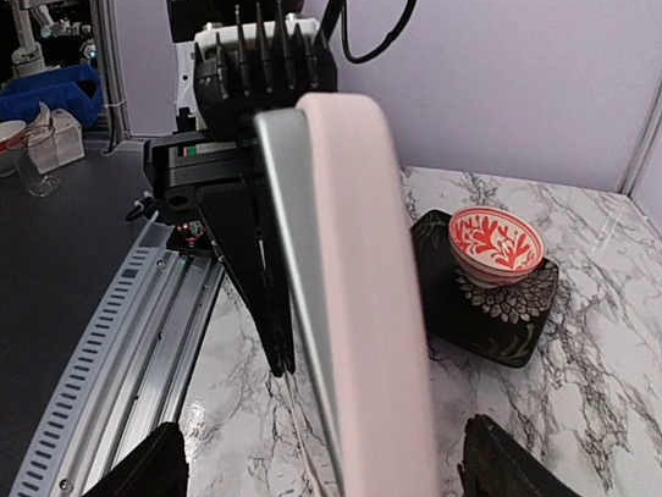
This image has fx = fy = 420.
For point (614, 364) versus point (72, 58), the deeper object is point (72, 58).
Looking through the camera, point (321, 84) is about 94mm away.
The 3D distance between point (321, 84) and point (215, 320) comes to 359mm.
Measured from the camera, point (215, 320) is 415mm away.
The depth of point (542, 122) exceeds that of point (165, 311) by 266mm.
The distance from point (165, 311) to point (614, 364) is 501mm.
